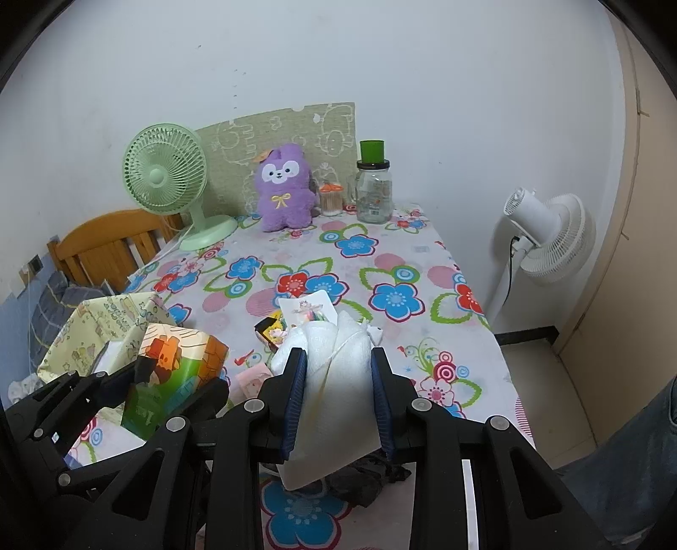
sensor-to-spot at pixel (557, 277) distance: 48 cm.
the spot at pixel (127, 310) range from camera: 28 cm.
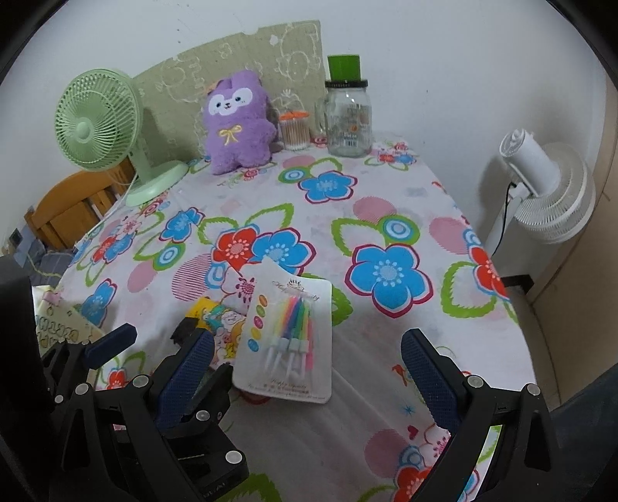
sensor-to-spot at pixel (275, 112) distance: 45 cm.
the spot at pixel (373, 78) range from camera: 38 cm.
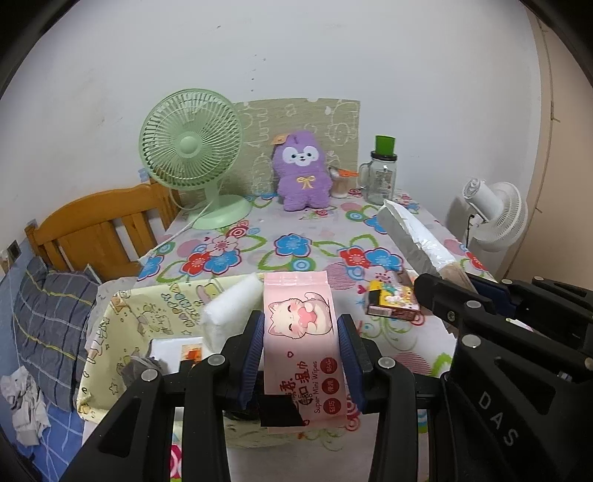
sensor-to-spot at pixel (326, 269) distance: 38 cm.
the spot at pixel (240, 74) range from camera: 44 cm.
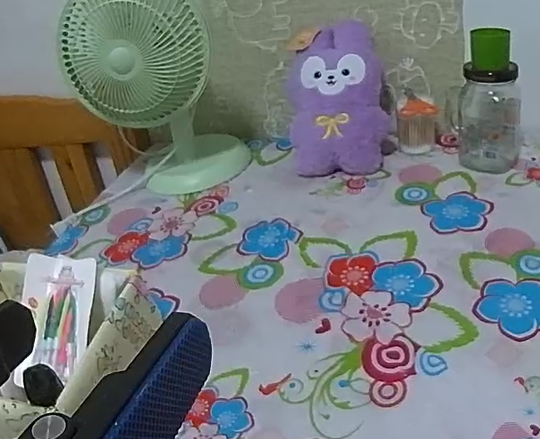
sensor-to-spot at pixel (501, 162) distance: 62 cm.
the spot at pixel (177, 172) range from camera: 75 cm.
